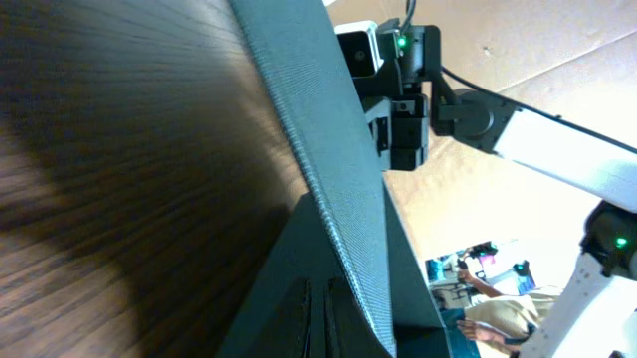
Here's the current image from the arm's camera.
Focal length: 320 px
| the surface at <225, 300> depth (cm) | 17.7 |
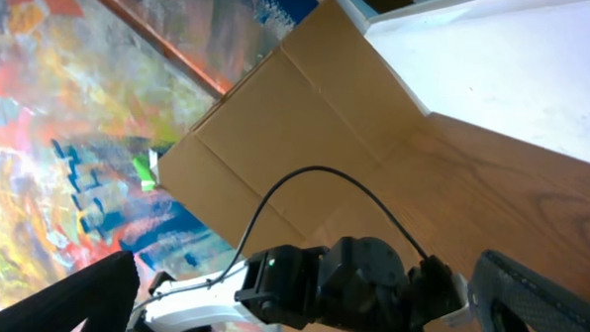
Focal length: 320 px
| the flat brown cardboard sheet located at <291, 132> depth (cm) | 107.0 |
